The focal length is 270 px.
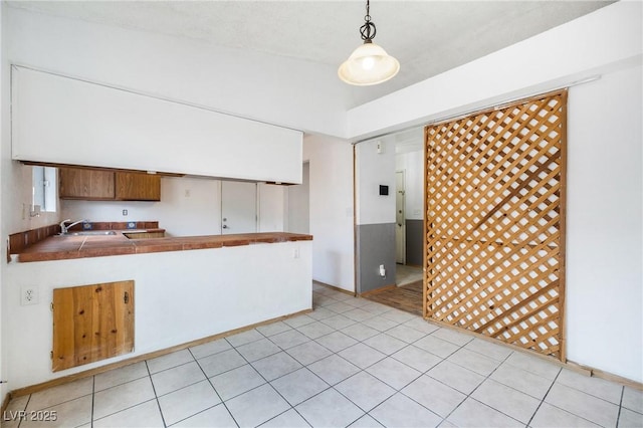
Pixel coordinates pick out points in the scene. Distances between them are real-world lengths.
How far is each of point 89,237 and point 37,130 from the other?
112cm

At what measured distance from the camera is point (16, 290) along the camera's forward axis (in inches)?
68.0

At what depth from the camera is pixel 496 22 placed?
2498 mm

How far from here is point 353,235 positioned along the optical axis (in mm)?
3793

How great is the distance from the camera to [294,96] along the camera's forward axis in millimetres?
3094

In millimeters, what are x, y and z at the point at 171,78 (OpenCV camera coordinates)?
(-1271, -1144, 2324)

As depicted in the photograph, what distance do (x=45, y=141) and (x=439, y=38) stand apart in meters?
3.44

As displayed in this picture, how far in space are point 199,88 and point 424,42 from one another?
2.29 meters

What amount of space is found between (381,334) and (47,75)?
10.9ft

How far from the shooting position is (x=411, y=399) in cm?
170

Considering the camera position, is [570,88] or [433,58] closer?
[570,88]

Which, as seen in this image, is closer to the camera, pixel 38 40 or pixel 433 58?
pixel 38 40

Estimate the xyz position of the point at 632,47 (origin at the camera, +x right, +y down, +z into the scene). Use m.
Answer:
(1.93, -1.03, 1.71)

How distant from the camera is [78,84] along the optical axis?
198 centimetres

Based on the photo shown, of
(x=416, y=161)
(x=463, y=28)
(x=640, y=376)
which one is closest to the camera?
(x=640, y=376)

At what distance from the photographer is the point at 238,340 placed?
2.47 meters

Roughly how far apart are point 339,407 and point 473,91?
2.60 m

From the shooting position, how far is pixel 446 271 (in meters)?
2.86

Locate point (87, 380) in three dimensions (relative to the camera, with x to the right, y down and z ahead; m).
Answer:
(-1.59, 1.13, 1.87)

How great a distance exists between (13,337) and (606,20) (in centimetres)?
427

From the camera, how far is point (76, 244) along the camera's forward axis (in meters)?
2.11

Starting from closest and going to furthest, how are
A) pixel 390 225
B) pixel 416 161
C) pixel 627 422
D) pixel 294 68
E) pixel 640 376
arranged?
pixel 627 422, pixel 640 376, pixel 294 68, pixel 390 225, pixel 416 161

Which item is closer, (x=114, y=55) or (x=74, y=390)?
(x=74, y=390)
